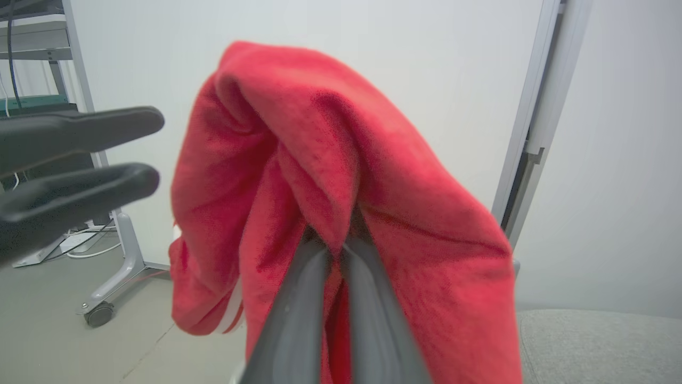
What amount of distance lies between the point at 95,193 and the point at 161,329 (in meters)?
0.772

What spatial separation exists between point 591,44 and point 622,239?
42.5 centimetres

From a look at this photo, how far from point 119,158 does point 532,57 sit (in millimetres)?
967

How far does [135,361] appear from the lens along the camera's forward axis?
0.585 m

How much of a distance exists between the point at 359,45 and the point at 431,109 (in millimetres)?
184

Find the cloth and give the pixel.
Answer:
(298,133)

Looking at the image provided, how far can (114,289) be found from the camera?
2.306ft

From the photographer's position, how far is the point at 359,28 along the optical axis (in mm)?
477

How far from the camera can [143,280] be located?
82.6cm

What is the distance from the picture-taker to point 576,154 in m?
0.497

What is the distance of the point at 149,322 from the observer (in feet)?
2.250

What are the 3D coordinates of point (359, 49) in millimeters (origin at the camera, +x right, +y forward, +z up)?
(39, 491, 265)

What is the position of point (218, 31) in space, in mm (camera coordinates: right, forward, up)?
(-244, 517, 319)

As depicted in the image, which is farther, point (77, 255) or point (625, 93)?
point (77, 255)

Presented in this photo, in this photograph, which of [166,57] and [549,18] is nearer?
[549,18]

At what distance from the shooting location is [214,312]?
11.6 cm

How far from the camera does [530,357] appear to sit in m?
0.282

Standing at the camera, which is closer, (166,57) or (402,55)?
(402,55)
